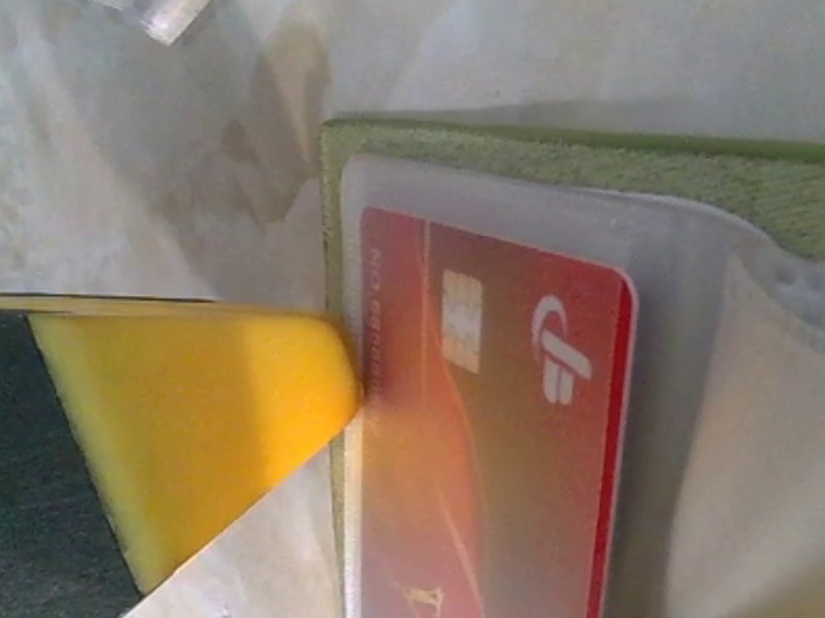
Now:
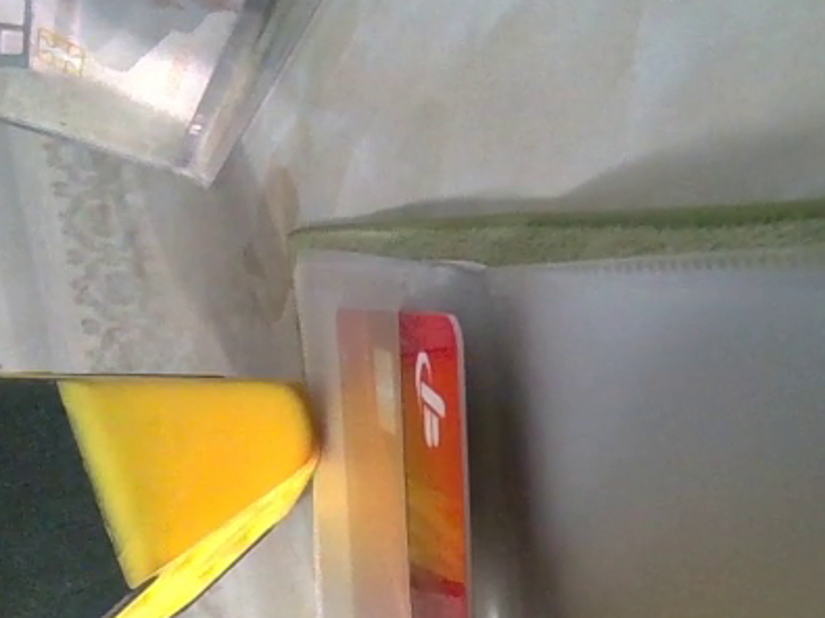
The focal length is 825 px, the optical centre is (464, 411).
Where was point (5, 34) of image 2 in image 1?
out of view
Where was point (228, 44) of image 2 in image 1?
out of view
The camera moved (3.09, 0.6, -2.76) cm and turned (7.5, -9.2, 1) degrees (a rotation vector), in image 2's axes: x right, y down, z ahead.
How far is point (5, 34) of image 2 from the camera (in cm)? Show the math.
In image 1: out of view, so can't triangulate
Depth ≈ 16.1 cm
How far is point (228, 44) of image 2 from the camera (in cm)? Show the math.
In image 1: out of view, so can't triangulate
Depth ≈ 15.0 cm
